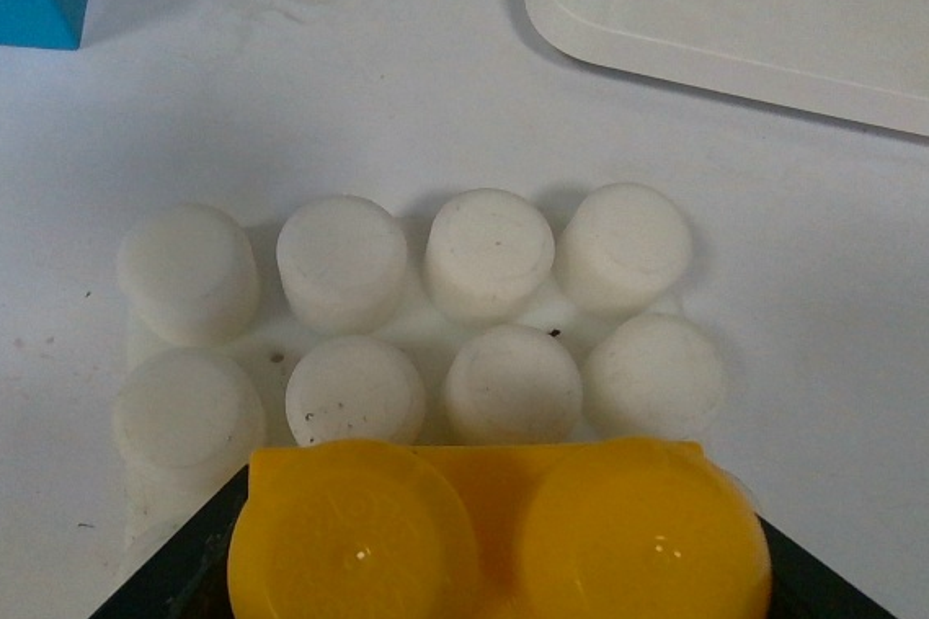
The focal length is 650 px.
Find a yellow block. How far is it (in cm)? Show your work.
Position in the image: (394, 569)
Edge pixels: (229, 570), (767, 564)
Size in the image = √((767 - 229)² + (570 - 564)²) = 538 px
True size ≈ 5.5 cm
Depth = focal length · true size / size in the image = 650 · 5.5 / 538 = 6.6 cm
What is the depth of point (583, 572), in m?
0.066
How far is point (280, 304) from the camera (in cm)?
14.4
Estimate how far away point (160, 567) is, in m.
0.075
